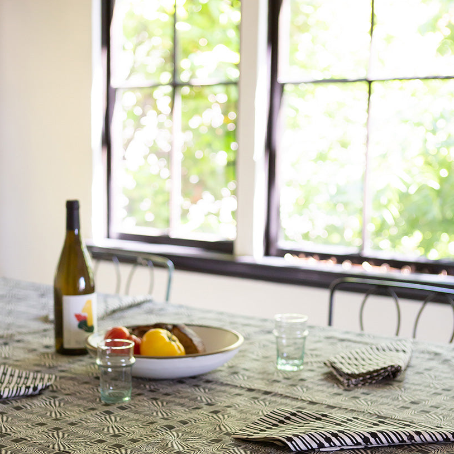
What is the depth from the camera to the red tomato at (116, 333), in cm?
158.5
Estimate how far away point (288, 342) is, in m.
1.62
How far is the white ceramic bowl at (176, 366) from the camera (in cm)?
153.0
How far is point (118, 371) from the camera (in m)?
1.42
